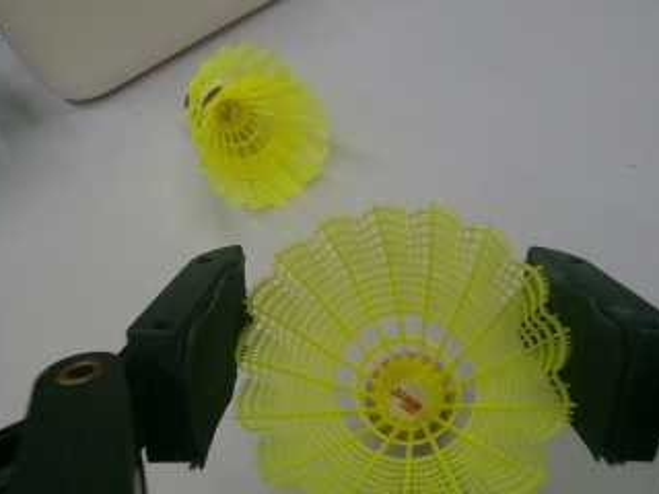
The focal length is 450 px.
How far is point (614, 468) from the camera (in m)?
0.131
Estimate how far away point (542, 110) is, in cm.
23.5
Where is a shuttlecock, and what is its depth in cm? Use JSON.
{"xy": [256, 110], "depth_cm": 24.2}
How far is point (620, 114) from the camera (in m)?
0.224
